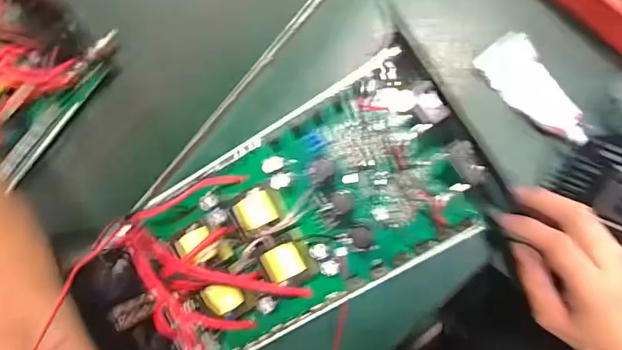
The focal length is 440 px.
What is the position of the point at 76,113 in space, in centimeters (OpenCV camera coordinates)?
(-26.2, -6.8, 49.1)

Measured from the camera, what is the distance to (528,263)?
1.112 feet

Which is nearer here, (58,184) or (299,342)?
(299,342)

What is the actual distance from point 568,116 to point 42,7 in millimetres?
521

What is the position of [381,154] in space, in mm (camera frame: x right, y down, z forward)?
(66, -18, 411)

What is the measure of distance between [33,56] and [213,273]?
1.001ft

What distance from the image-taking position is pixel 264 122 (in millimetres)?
456

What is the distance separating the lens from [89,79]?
0.48 meters

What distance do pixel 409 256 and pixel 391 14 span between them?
0.806 feet

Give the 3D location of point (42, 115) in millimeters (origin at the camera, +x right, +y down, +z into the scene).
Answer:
(-297, -65, 485)

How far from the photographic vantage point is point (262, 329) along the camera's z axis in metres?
0.43

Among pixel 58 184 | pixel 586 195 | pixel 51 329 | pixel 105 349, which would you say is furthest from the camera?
pixel 58 184

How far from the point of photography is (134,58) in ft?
2.40

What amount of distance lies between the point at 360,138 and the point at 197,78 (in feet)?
1.59

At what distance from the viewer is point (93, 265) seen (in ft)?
1.36

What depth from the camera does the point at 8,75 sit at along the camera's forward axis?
464 millimetres

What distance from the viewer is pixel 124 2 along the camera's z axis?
708 millimetres

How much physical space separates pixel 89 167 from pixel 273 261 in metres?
0.26

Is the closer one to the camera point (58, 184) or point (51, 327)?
point (51, 327)

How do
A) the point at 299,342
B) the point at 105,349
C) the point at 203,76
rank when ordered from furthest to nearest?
the point at 203,76 > the point at 299,342 > the point at 105,349

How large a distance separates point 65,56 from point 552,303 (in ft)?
1.68

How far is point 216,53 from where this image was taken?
2.642ft
